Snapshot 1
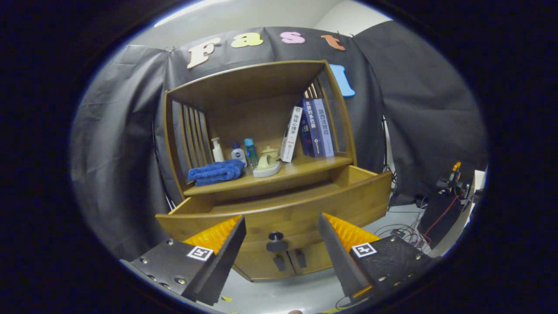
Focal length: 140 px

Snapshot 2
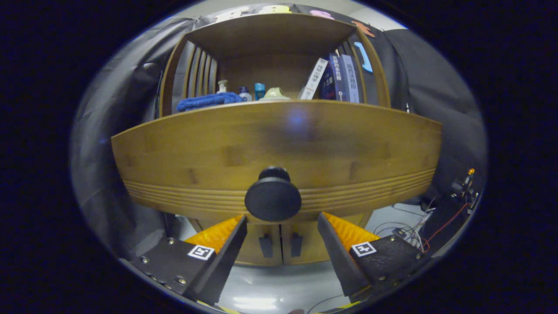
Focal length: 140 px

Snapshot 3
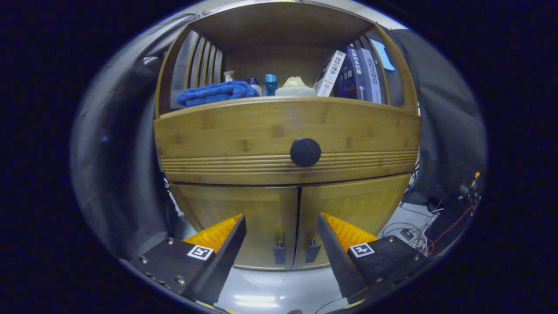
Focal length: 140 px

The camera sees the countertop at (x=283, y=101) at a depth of 18.5 centimeters.
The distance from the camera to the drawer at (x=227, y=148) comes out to 20.8 centimeters.
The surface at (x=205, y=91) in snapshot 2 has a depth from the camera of 42.8 centimeters.
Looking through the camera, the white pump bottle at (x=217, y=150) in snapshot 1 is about 61.5 centimeters away.
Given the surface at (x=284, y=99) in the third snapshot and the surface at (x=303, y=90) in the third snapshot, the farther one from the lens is the surface at (x=303, y=90) in the third snapshot.
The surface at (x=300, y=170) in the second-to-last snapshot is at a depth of 12.3 centimeters.
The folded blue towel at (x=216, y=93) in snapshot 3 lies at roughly 23.1 centimeters from the camera.
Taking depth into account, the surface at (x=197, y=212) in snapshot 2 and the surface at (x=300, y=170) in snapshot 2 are 12.8 centimeters apart.
